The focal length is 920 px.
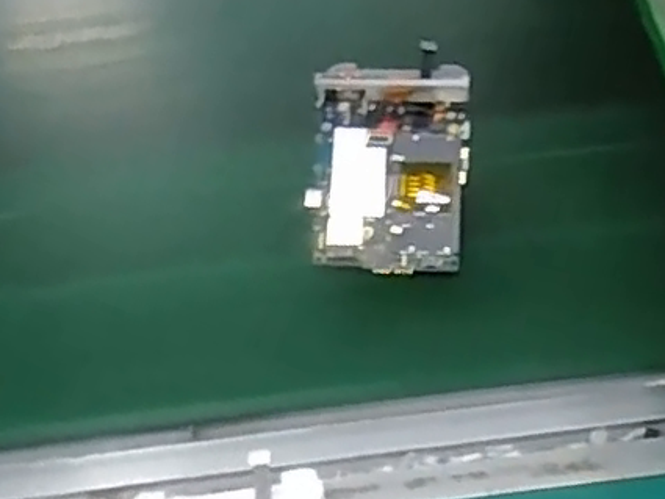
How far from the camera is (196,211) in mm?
766

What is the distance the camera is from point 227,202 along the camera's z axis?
0.778 meters

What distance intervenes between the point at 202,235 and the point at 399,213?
1.207 feet

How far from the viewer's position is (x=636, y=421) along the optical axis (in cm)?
39.0

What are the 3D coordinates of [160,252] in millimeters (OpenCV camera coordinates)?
(-139, 2, 755)

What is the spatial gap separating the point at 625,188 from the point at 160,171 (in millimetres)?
400

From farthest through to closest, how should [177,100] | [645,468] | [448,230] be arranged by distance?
1. [177,100]
2. [448,230]
3. [645,468]

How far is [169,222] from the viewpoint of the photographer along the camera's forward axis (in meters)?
0.756

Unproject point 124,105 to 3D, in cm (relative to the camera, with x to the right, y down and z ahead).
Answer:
(-16.0, -11.1, 72.3)

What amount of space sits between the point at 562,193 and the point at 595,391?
0.403ft

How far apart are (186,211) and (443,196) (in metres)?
0.375

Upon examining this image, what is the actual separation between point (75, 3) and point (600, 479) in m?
0.494

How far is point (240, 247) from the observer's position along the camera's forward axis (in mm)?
785

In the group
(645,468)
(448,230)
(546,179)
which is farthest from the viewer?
(546,179)

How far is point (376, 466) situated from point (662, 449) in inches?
4.72

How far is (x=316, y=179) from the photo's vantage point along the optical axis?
43.8 centimetres

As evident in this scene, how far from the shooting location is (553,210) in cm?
48.0

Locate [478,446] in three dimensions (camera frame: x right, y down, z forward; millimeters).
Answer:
(63, 85, 396)

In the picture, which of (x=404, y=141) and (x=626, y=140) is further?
(x=626, y=140)

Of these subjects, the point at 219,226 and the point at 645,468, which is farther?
the point at 219,226

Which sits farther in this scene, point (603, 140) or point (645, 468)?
point (603, 140)

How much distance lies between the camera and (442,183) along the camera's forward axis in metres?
0.429

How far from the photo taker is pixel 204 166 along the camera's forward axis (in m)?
0.768
